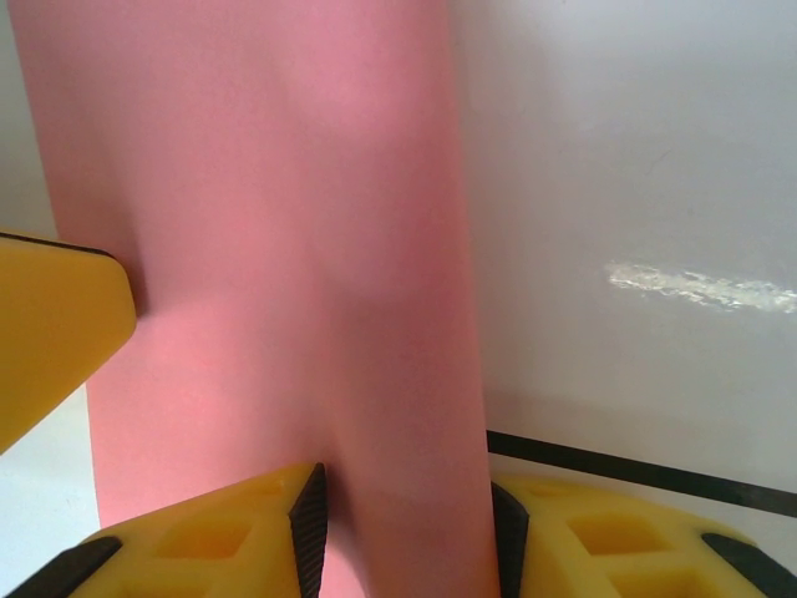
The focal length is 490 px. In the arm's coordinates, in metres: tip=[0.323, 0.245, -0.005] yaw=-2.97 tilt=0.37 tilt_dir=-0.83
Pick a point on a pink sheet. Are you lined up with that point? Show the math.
Pink sheet: at (253, 150)
Spot straight below the gripper: (409, 485)
Gap right in the image ≈ -0.018 m
Gap up in the image ≈ 0.060 m
Image right, in the arm's axes = (cos(yaw), sin(yaw)) = (cos(-2.97), sin(-2.97)) = (-0.985, -0.171)
Image up, in the arm's axes = (-sin(yaw), cos(yaw)) = (0.171, -0.985)
Move = gap right × image right + gap up × image up = -0.018 × (-0.985, -0.171) + 0.060 × (0.171, -0.985) = (0.028, -0.056) m
Goal = tip + move = (0.323, 0.245) + (0.028, -0.056) = (0.351, 0.189) m
Length of the move = √(0.028² + (-0.056)²) = 0.063 m
Lined up (within 0.02 m)? 0.063 ≥ 0.02, so no
